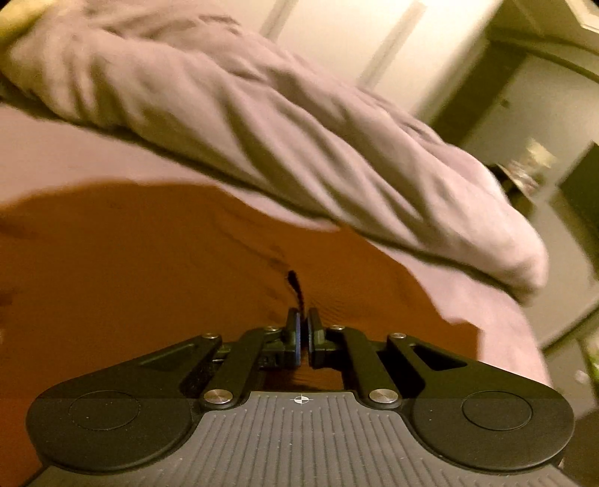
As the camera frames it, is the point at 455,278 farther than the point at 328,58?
No

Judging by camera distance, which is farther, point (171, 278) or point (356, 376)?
point (171, 278)

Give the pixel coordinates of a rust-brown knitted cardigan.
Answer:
[150, 262]

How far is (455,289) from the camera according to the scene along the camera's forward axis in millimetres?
456

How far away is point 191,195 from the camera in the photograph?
0.309 meters

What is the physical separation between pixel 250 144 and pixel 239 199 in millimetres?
79

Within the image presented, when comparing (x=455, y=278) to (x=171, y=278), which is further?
(x=455, y=278)

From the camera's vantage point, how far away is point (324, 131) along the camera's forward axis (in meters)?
0.387

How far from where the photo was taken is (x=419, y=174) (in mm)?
411

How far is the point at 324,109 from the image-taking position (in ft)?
1.339

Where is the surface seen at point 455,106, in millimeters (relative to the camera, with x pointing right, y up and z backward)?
(2063, 1899, -2985)

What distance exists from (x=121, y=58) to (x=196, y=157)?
8.42 inches

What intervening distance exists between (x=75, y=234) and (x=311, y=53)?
202.9 centimetres

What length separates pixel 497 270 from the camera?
54.0 centimetres

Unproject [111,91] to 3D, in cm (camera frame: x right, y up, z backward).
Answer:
(-27.5, 22.8, -29.0)

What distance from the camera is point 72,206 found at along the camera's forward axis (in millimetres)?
212

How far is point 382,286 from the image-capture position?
0.359 m

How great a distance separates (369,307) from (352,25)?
2.026 meters
